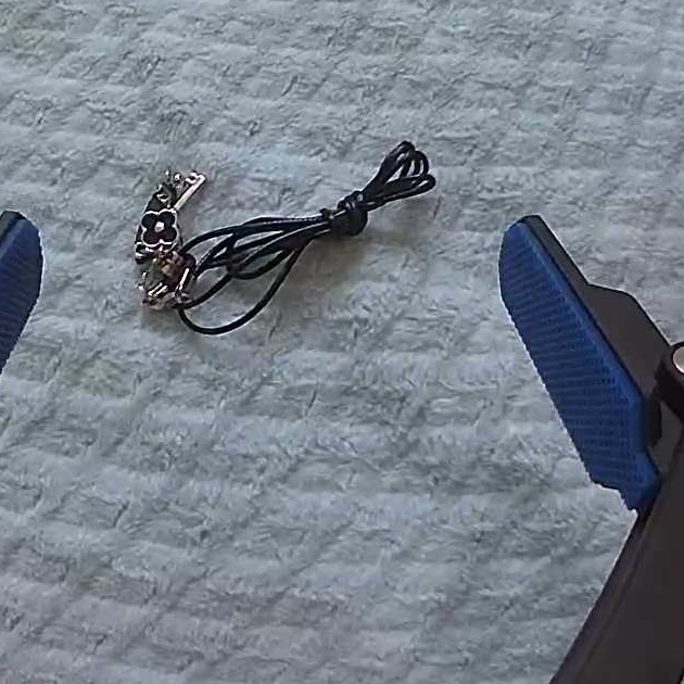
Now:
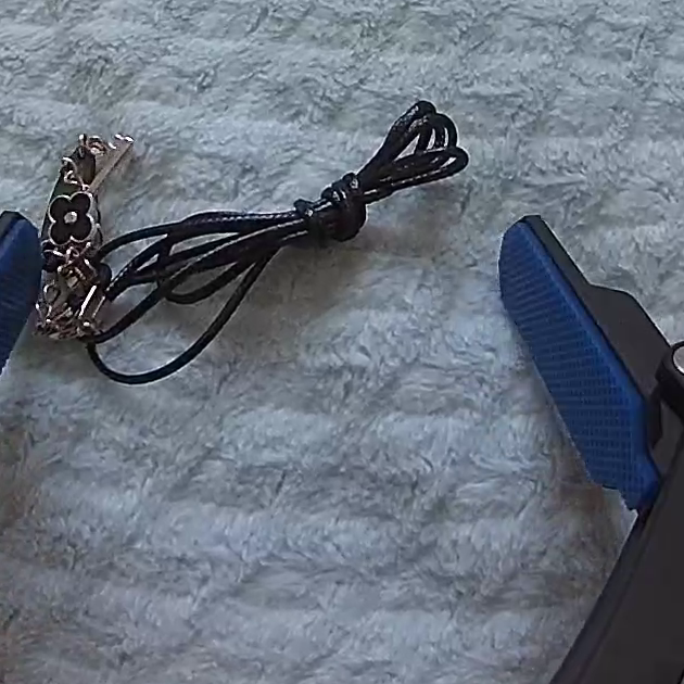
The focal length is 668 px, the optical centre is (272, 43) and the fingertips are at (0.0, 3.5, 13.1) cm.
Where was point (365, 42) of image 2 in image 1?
[366, 101]
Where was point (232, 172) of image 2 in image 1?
[276, 191]
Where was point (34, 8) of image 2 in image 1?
[122, 72]
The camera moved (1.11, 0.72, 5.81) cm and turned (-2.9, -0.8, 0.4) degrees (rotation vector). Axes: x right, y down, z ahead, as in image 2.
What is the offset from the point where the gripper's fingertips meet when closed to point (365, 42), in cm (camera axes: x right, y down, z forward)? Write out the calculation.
Match in image 1: (366, 101)
Lens distortion: small
With the camera's turn undone = (366, 101) rotated by (2.9, 0.8, -0.4) degrees = (376, 66)
Shift in y = 66 − 42 = 24 px
Pixels from centre = 66 − 43 = 23 px
Depth = (focal length × move down − pixels from centre × move ahead) / shift = (668 × 0.72 − 23 × 5.81) / 24 = (480.96 − 133.63) / 24 = 347.33 / 24 = 14.5 cm
Right of the camera = (x − centre x) × depth / focal length = (365 − 272) × 14.5 / 668 = 2.0 cm
Down from the camera = (y − centre y) × depth / focal length = (42 − 43) × 14.5 / 668 = 0.0 cm
Offset = (right, down, depth) − fingertips = (2.0, 0.0, 14.5) − (0.0, 3.5, 13.1) = (2.0, -3.5, 1.4) cm
Between the fingers? no
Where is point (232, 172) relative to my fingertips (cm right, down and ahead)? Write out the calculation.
Match in image 1: (276, 191)
Lens distortion: small
With the camera's turn undone = (276, 191) rotated by (2.9, 0.8, -0.4) degrees = (286, 156)
Shift in x = 286 − 232 = 54 px
Pixels from centre = 286 − 272 = 14 px
Depth = (focal length × move right − pixels from centre × move ahead) / shift = (668 × 1.11 − 14 × 5.81) / 54 = (741.48 − 81.34) / 54 = 660.14 / 54 = 12.2 cm
Right of the camera = (x − centre x) × depth / focal length = (232 − 272) × 12.2 / 668 = -0.7 cm
Down from the camera = (y − centre y) × depth / focal length = (172 − 43) × 12.2 / 668 = 2.4 cm
Offset = (right, down, depth) − fingertips = (-0.7, 2.4, 12.2) − (0.0, 3.5, 13.1) = (-0.7, -1.1, -0.9) cm
Between the fingers? maybe
